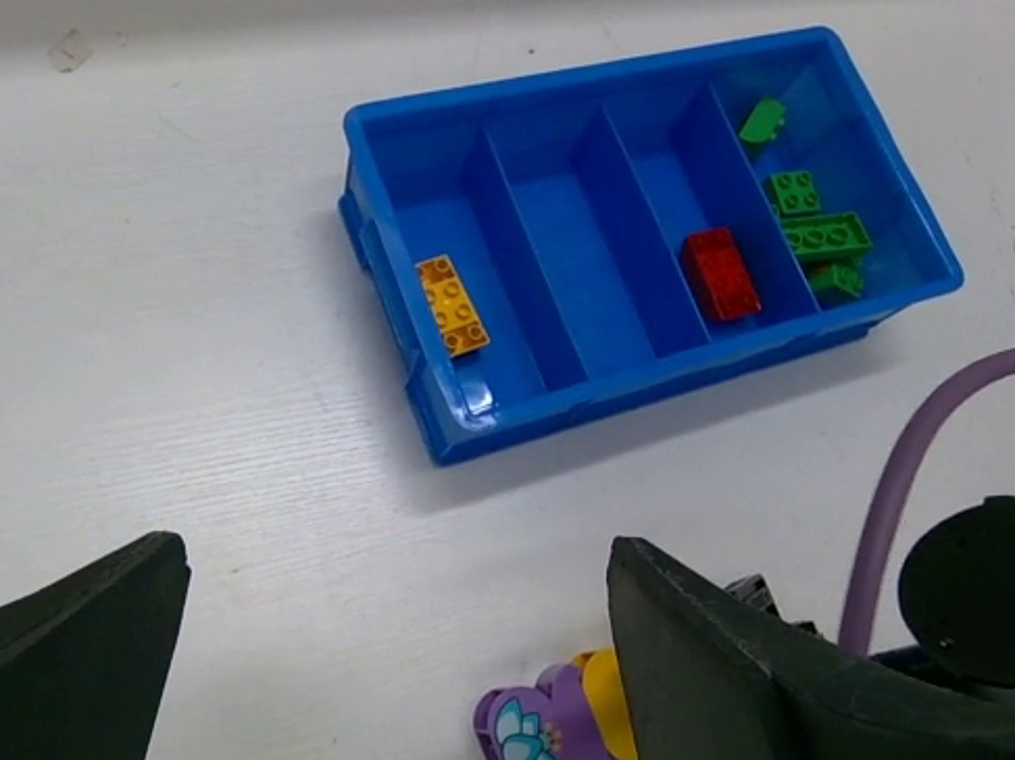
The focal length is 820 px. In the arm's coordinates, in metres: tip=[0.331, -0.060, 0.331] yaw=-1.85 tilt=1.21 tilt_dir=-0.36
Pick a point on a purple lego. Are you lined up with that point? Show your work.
Purple lego: pixel (524, 744)
Where the gripper would land, going straight down: (295, 671)
Offset right in the picture ≈ 0.120 m
Offset up in the picture ≈ -0.036 m
Picture right, in the arm's axes = (cos(yaw), sin(yaw)) = (cos(-1.85), sin(-1.85)) = (-0.276, -0.961)
Picture up, in the arm's axes = (-sin(yaw), cos(yaw)) = (0.961, -0.276)
Move = offset right × picture right + offset up × picture up = 0.120 × (-0.276, -0.961) + (-0.036) × (0.961, -0.276) = (-0.068, -0.105) m
New position = tip + move = (0.331, -0.060) + (-0.068, -0.105) = (0.263, -0.165) m
Distance to move = √((-0.068)² + (-0.105)²) = 0.125 m
Lined up (within 0.02 m)? 0.125 ≥ 0.02, so no
